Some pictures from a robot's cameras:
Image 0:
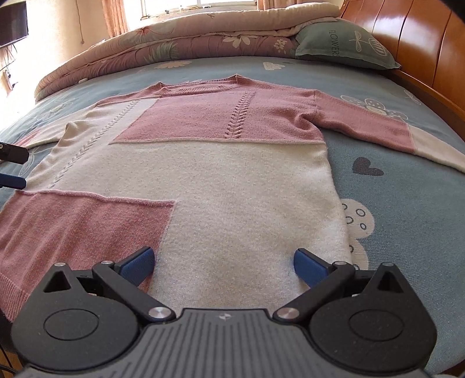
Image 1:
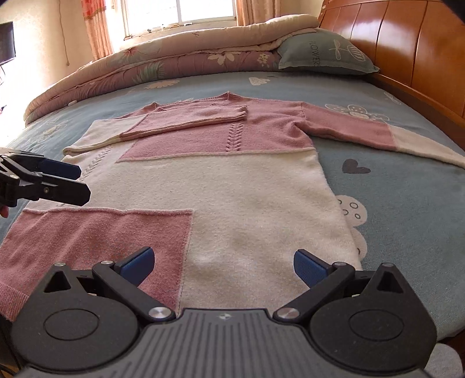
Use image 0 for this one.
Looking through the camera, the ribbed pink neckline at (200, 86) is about 435 mm away.
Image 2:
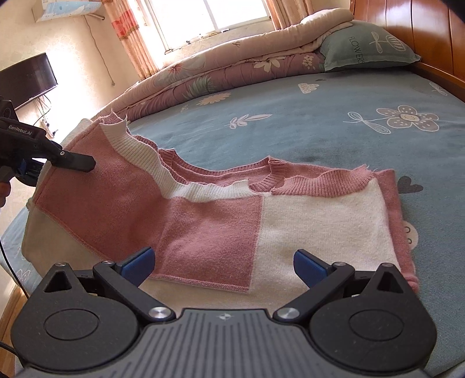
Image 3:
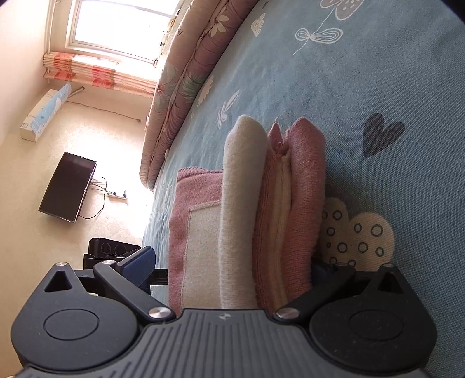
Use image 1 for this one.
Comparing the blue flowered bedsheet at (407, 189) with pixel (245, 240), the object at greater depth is the blue flowered bedsheet at (407, 189).
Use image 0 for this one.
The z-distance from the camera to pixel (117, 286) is 65 mm.
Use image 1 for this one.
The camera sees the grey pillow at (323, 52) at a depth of 696 mm.
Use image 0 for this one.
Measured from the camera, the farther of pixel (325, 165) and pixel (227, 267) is pixel (325, 165).
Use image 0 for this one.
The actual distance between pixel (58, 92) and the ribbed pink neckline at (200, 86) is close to 1100 mm.
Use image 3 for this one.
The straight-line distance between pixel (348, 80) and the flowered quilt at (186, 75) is 911 mm.
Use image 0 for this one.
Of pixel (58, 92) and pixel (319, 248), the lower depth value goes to pixel (319, 248).
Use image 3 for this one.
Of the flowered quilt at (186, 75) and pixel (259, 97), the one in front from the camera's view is pixel (259, 97).
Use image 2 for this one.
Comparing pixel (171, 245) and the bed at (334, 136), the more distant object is the bed at (334, 136).
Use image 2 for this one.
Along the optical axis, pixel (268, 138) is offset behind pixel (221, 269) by 228 mm.
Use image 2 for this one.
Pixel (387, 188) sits 210 mm from the camera.
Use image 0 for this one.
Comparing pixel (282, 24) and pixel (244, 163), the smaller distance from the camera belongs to pixel (244, 163).
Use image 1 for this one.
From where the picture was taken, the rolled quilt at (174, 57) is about 865 mm away.
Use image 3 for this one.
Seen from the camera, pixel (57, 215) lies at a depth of 1530 mm.
